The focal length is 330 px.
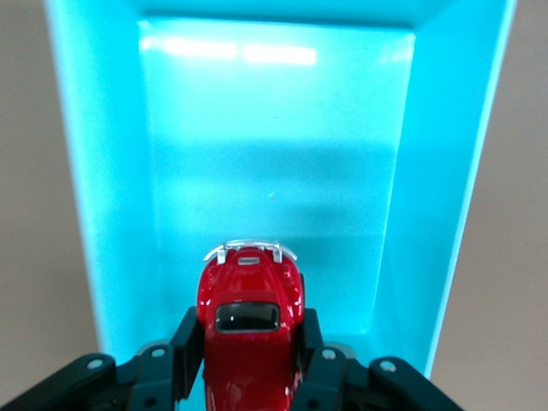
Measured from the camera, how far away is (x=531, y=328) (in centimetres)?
36.8

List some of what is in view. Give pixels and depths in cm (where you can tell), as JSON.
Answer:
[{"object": "beetle", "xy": [251, 330], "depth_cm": 12.9}, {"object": "box", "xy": [77, 171]}]

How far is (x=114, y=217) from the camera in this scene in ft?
0.772

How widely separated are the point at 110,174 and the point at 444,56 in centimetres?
24.3

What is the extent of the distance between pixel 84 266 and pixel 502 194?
413 mm

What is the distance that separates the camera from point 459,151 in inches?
8.26

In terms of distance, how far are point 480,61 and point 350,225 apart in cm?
17.1

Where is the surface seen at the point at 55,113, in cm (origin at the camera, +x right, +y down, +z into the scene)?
(-18.8, -7.9, 27.9)

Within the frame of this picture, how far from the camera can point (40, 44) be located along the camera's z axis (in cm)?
26.2

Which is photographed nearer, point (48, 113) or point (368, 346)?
point (48, 113)

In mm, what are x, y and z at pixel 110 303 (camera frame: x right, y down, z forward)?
(-116, 67, 229)

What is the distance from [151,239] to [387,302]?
22.9 cm

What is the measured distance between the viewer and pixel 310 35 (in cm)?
26.9

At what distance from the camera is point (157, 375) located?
0.104 meters

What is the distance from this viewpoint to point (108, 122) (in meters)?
0.225

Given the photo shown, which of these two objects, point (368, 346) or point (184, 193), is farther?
point (368, 346)

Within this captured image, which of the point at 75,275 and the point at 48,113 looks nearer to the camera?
the point at 48,113

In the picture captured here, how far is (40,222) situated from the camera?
1.009 ft
